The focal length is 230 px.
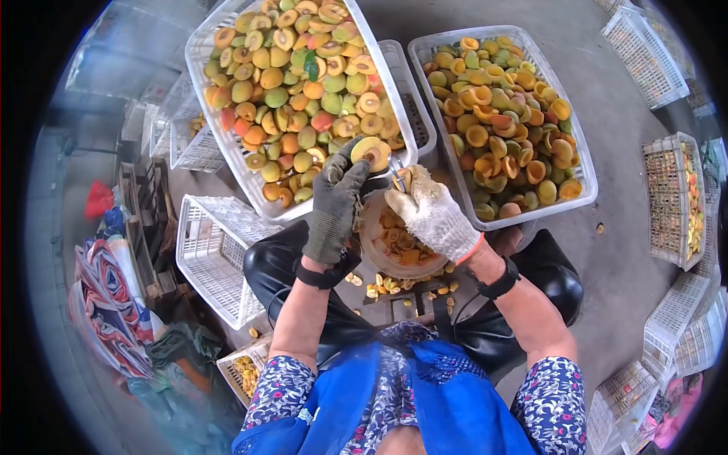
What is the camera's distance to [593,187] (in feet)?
1.214

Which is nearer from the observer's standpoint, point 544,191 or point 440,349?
point 440,349

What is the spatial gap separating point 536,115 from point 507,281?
15.63 inches

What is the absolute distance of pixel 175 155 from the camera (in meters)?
0.817

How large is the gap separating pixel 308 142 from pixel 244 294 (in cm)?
51.5

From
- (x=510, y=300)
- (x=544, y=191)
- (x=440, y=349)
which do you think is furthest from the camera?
(x=544, y=191)

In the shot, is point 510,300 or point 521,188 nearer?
point 510,300

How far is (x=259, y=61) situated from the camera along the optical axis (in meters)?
0.323

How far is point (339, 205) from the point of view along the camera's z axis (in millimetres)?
282

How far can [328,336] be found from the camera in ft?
1.520

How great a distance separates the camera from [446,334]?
41.0 centimetres

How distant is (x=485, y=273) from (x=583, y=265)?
68.1 centimetres

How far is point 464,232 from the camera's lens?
0.270 metres

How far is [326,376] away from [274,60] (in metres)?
0.558

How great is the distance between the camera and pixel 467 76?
438 mm

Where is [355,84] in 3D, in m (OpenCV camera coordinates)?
(-0.049, -0.301, 0.396)

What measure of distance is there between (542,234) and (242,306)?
36.40 inches

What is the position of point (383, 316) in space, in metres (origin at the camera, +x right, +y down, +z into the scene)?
(0.009, 0.278, 0.759)

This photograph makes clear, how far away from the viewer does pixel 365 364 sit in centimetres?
26.8

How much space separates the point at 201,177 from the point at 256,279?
119.0 cm

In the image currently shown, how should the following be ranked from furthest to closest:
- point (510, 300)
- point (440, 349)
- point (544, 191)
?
point (544, 191), point (440, 349), point (510, 300)

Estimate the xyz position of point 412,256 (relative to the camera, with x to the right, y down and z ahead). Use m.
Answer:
(0.097, 0.066, 0.708)
